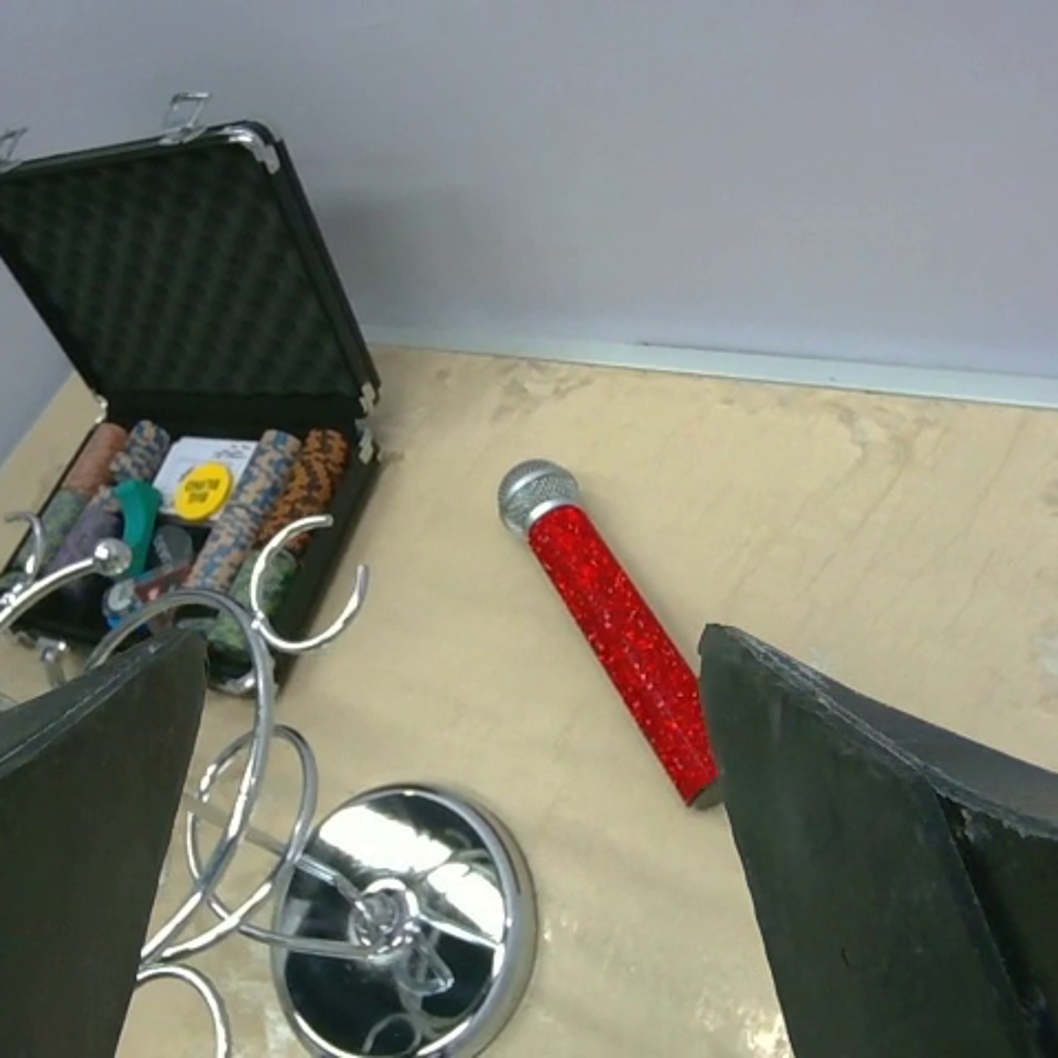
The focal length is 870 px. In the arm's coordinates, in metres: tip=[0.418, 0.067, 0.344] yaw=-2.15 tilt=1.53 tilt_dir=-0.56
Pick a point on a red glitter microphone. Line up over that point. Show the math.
Red glitter microphone: at (541, 512)
Going straight down, the gripper lands at: (723, 987)
Error right in the picture ≈ -0.053 m
Error up in the picture ≈ 0.251 m
Picture right, in the arm's axes = (cos(yaw), sin(yaw)) = (cos(-2.15), sin(-2.15)) = (-0.547, -0.837)
Picture up, in the arm's axes = (-sin(yaw), cos(yaw)) = (0.837, -0.547)
Move = error right * picture right + error up * picture up = -0.053 * (-0.547, -0.837) + 0.251 * (0.837, -0.547) = (0.239, -0.093) m
Target = tip + move = (0.418, 0.067) + (0.239, -0.093) = (0.657, -0.026) m
Distance to move = sqrt(0.239^2 + (-0.093)^2) = 0.256 m
Lined up already (within 0.02 m)? 0.256 >= 0.02, so no
